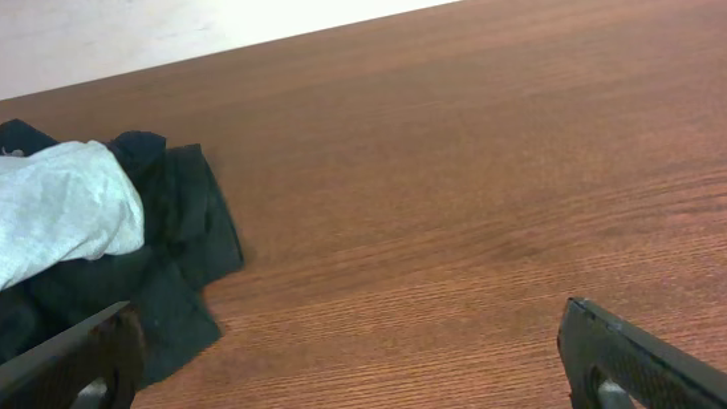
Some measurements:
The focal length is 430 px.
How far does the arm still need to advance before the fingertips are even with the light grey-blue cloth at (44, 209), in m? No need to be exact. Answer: Approximately 0.16 metres.
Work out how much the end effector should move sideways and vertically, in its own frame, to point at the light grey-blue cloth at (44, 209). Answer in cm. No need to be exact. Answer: Go 20 centimetres to the left and 7 centimetres down.
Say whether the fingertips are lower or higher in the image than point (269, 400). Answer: In the image, the fingertips appear higher than point (269, 400).
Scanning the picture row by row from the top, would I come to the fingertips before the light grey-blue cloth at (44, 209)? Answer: No.
